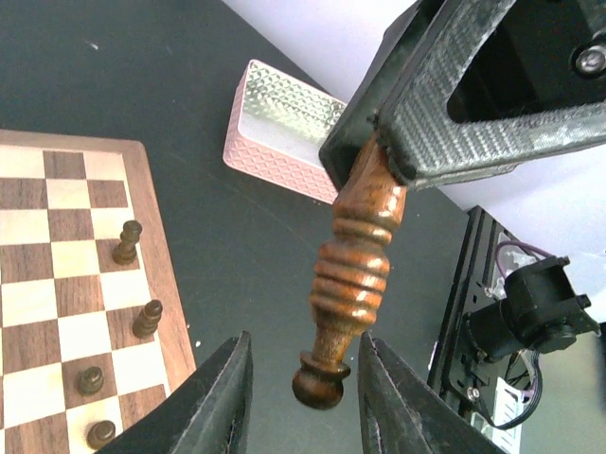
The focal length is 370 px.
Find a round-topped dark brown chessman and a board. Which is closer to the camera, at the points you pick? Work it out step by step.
Round-topped dark brown chessman: at (352, 265), depth ~ 7.8 cm
Board: at (70, 189), depth ~ 30.9 cm
Compare the depths: 7.8 < 30.9
Closer: round-topped dark brown chessman
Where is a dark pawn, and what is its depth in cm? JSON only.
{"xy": [125, 253], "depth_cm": 28.6}
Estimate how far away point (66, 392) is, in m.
0.23
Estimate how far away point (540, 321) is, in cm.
38.0
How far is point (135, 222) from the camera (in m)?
0.27
